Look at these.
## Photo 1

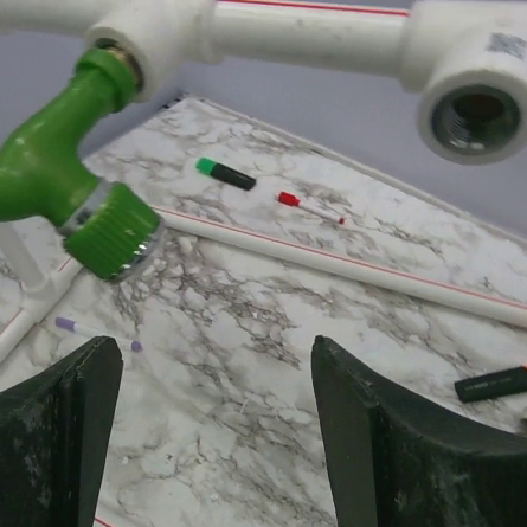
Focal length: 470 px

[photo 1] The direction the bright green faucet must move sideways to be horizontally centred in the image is right.
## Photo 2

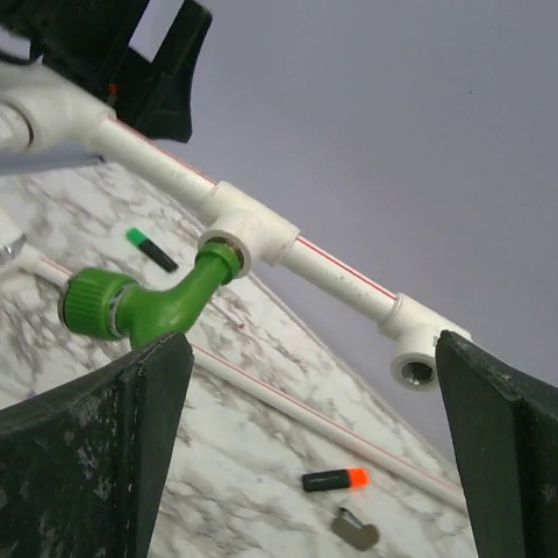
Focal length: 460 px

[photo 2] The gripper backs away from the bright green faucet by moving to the right.
